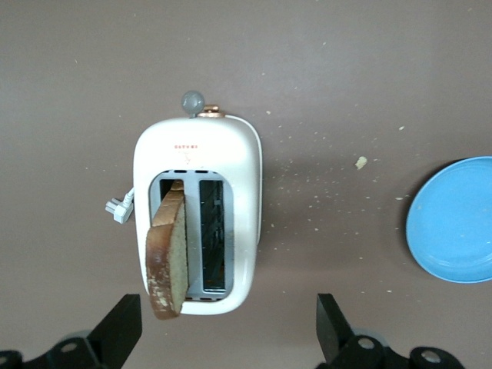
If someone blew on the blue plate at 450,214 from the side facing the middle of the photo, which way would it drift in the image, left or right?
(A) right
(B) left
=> A
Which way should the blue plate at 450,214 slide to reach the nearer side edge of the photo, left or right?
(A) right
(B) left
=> A
